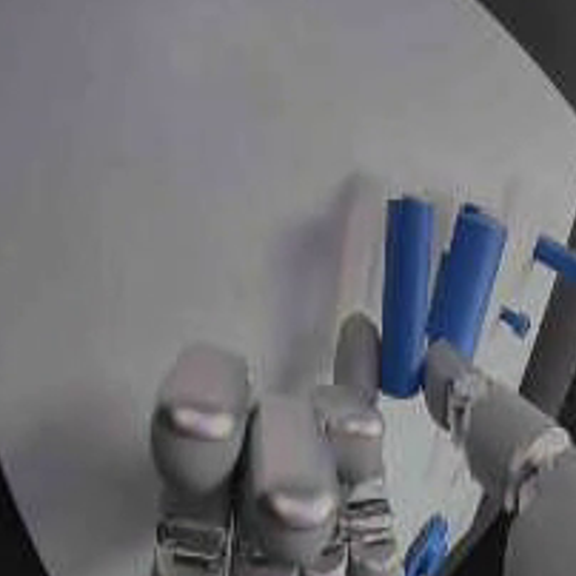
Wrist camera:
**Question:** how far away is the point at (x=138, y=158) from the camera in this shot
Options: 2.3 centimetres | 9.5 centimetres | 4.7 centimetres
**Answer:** 9.5 centimetres

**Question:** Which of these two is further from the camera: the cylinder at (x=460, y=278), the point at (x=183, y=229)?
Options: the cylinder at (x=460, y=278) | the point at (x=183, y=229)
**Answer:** the cylinder at (x=460, y=278)

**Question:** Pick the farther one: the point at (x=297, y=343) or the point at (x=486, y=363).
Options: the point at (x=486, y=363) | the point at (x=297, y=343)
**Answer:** the point at (x=486, y=363)

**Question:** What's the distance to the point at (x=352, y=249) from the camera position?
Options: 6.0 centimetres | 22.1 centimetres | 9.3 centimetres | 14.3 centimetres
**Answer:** 14.3 centimetres

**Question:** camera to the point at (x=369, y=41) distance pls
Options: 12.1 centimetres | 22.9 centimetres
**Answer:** 12.1 centimetres

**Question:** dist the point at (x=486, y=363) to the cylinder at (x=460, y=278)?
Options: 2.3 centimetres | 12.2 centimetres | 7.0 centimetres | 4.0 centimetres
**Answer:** 12.2 centimetres

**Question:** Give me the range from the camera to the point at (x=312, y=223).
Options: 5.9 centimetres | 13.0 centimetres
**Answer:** 13.0 centimetres

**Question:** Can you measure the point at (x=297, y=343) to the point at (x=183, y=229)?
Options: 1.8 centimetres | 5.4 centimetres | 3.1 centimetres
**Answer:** 5.4 centimetres

